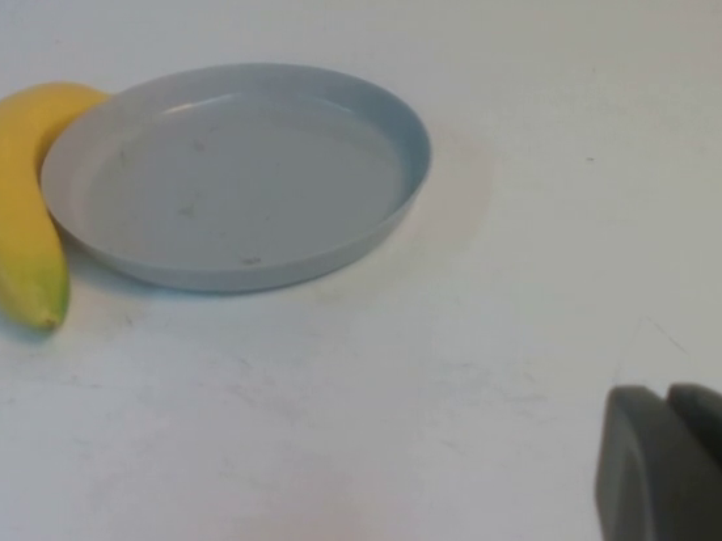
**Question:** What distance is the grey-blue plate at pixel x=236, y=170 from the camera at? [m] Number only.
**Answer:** 0.370

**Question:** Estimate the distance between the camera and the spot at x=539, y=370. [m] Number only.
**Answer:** 0.284

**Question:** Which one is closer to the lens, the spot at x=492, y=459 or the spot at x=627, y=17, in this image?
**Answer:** spot at x=492, y=459

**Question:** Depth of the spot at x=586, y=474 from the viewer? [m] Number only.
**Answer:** 0.250

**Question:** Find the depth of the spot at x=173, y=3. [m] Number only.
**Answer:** 0.529

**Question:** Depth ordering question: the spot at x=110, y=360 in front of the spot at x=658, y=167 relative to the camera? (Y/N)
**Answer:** Y

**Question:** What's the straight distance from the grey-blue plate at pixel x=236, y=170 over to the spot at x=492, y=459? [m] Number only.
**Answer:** 0.188

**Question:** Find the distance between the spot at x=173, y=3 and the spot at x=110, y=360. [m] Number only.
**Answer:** 0.324

